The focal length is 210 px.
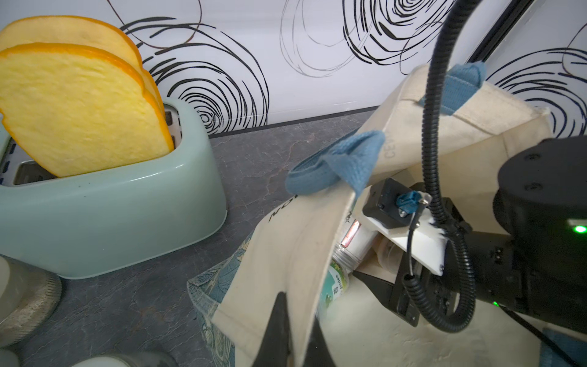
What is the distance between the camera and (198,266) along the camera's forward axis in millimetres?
306

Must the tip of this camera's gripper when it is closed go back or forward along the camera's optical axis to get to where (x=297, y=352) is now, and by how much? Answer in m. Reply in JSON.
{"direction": "back", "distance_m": 0.031}

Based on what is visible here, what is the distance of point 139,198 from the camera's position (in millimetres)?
204

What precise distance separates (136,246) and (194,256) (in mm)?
78

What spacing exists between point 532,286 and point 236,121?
49.7cm

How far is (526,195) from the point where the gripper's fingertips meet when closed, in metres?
0.139

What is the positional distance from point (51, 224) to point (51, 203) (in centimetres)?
2.8

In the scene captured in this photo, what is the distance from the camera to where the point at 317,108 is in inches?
21.25

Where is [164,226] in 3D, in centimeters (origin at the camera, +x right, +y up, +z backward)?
(-15.4, -4.6, -25.1)

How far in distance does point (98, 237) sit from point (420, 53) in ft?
2.341

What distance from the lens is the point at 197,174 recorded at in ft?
0.745

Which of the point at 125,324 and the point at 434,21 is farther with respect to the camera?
the point at 434,21

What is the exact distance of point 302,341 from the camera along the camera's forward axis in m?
0.066

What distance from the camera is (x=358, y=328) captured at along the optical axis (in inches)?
11.14

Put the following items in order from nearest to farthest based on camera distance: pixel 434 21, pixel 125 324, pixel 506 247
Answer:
pixel 506 247 < pixel 125 324 < pixel 434 21

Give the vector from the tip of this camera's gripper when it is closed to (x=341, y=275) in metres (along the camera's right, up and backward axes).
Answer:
(0.064, -0.057, -0.167)

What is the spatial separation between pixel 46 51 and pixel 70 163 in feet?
0.291

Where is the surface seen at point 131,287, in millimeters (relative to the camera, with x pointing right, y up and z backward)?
(-220, -131, -284)

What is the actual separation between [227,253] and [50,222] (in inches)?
7.56

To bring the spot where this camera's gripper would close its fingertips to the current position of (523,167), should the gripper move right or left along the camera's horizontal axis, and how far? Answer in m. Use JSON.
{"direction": "right", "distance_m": 0.144}

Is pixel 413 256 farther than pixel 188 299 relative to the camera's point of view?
No

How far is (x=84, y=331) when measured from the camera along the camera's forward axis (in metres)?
0.254

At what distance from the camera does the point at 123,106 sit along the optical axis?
7.13 inches

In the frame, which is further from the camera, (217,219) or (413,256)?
(217,219)

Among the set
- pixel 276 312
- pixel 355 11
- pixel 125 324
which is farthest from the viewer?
pixel 355 11

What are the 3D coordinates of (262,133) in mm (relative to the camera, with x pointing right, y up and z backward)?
(-66, 110, -468)

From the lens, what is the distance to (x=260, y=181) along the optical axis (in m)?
0.399
